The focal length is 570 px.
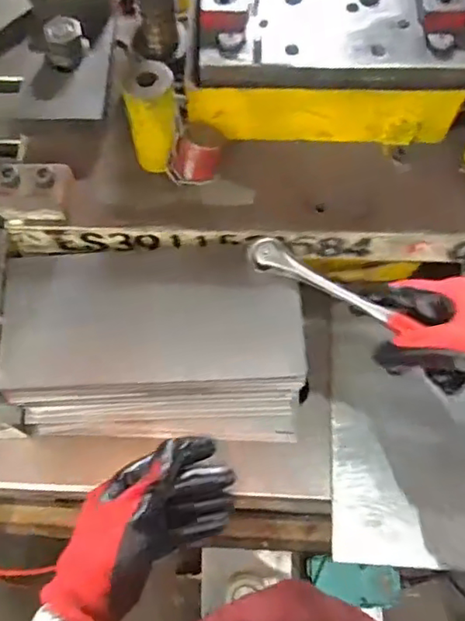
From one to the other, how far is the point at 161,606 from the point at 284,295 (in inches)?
39.20

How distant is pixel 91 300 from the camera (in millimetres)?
520

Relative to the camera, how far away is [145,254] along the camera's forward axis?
532mm

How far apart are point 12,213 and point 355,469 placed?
0.404 meters

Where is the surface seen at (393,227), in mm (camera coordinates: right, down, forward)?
(143, -74, 524)

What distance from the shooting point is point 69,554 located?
374 mm

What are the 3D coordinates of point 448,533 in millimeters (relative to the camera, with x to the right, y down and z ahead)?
(202, 211, 549)

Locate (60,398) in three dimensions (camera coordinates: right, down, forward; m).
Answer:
(-0.159, 0.081, 0.517)

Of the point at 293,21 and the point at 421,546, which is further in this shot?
the point at 421,546

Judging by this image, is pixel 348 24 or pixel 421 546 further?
pixel 421 546

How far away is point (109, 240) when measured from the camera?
52.5 centimetres

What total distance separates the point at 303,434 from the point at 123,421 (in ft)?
0.601

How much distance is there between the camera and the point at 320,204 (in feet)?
1.758

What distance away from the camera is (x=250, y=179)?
54.4cm

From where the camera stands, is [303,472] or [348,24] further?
[303,472]

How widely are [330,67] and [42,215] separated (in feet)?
0.898

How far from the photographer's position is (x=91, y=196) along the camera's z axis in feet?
1.708

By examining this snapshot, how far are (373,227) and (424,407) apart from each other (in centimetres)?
19.5

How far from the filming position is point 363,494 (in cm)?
55.7

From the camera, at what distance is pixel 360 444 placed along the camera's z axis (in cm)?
57.8

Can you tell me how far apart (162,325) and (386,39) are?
31.0 cm
